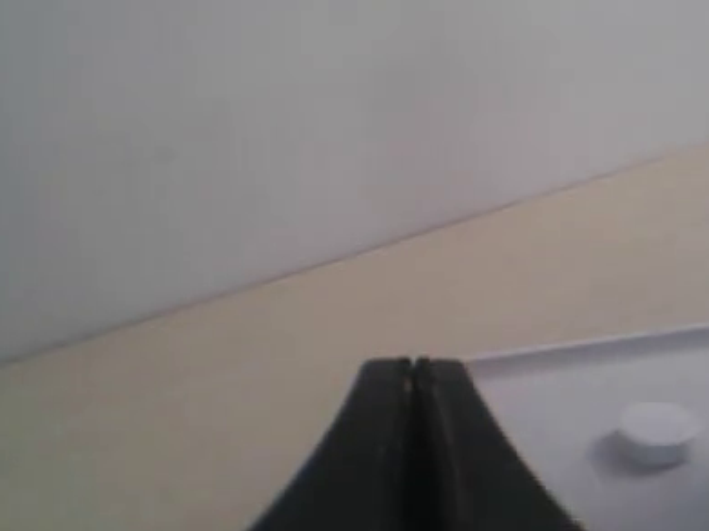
| the bottle cap near (657, 430)–the point at (599, 98) distance | 37.7 centimetres |
| nearer to lens (the bottle cap near (657, 430) / the point at (541, 218)) | the bottle cap near (657, 430) |
| larger camera distance the point at (534, 193) or the point at (104, 80) | the point at (534, 193) |
| deeper object, the point at (325, 495) vs the point at (26, 334) | the point at (26, 334) |
